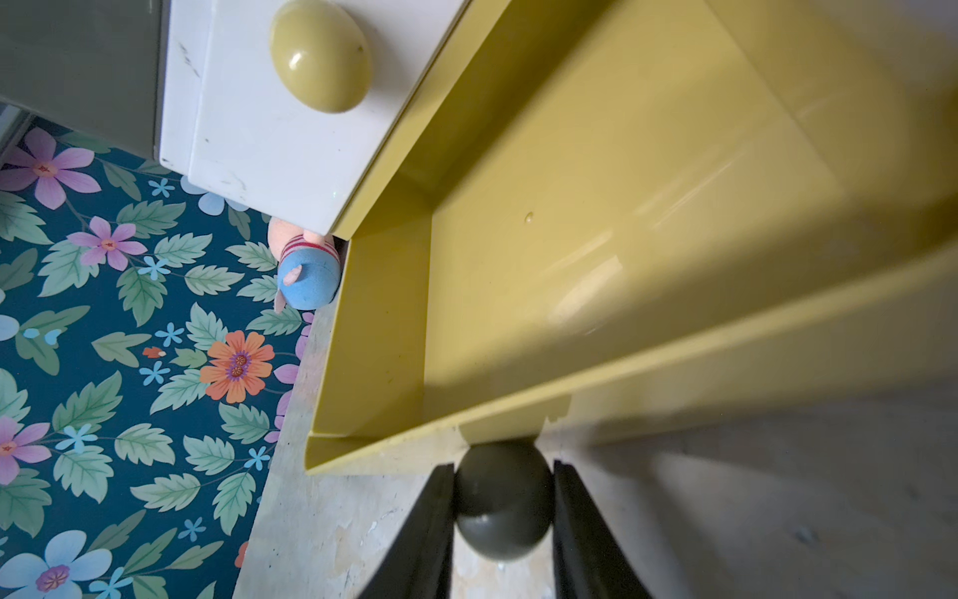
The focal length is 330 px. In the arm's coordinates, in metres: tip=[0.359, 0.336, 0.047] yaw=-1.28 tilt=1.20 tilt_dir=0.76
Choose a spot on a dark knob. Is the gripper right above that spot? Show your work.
Dark knob: pixel (502, 505)
Spot straight below the gripper: (496, 482)
Offset right in the image ~ 0.011 m
Offset up in the image ~ -0.004 m
Image right, in the arm's axes = (cos(yaw), sin(yaw)) = (cos(-1.28), sin(-1.28)) = (0.287, -0.958)
Image up, in the arm's axes = (-sin(yaw), cos(yaw)) = (0.958, 0.287)
Move = offset right * image right + offset up * image up = 0.011 * (0.287, -0.958) + (-0.004) * (0.958, 0.287) = (-0.001, -0.012) m
New position = tip + move = (0.359, 0.336) + (-0.001, -0.012) = (0.358, 0.324) m
Distance to move = sqrt((-0.001)**2 + (-0.012)**2) = 0.012 m
Lined up (within 0.02 m)? 0.012 < 0.02, so yes
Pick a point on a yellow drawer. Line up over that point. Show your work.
Yellow drawer: pixel (383, 321)
Spot straight below the gripper: (496, 482)
Offset right in the image ~ -0.091 m
Offset up in the image ~ 0.077 m
Image right, in the arm's axes = (cos(yaw), sin(yaw)) = (cos(-1.28), sin(-1.28)) = (0.287, -0.958)
Image up, in the arm's axes = (-sin(yaw), cos(yaw)) = (0.958, 0.287)
Move = offset right * image right + offset up * image up = -0.091 * (0.287, -0.958) + 0.077 * (0.958, 0.287) = (0.048, 0.109) m
New position = tip + move = (0.359, 0.336) + (0.048, 0.109) = (0.407, 0.445) m
Distance to move = sqrt(0.048**2 + 0.109**2) = 0.119 m
Lined up before moving (within 0.02 m)? 0.119 >= 0.02, so no
